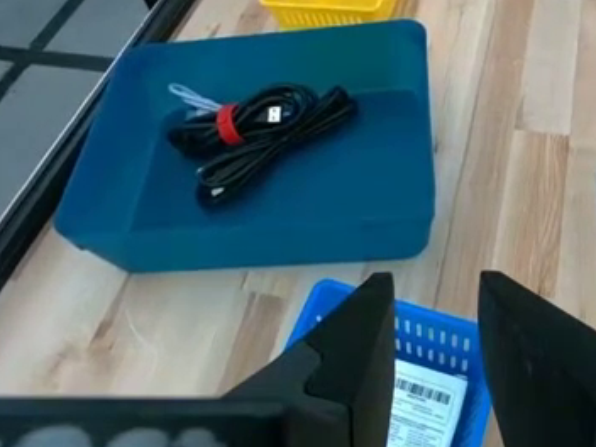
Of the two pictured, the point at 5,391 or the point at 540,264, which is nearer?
the point at 540,264

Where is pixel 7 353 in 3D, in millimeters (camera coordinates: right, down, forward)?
(-202, 91, 430)

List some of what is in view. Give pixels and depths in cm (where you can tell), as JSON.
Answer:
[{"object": "blue mesh basket", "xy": [429, 383]}, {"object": "blue tray", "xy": [144, 214], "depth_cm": 46.9}, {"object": "red tie", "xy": [231, 126]}]

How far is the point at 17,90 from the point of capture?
211.9 cm

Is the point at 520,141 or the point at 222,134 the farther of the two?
the point at 222,134

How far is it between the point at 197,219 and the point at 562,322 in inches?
15.47

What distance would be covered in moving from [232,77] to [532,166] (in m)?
0.263

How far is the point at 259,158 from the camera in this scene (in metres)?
0.444

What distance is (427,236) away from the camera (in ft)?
1.195

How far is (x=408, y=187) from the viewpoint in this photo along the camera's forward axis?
416 millimetres

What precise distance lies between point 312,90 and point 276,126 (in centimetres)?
4.3

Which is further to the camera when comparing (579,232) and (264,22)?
(264,22)

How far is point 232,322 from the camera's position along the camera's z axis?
0.395m

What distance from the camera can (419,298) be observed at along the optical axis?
1.208 ft

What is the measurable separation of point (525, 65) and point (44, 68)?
208.1 cm

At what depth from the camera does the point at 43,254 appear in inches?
18.60

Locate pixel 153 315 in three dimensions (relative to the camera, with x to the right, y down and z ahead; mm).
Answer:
(-100, 65, 416)

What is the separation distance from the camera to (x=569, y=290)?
1.120 feet
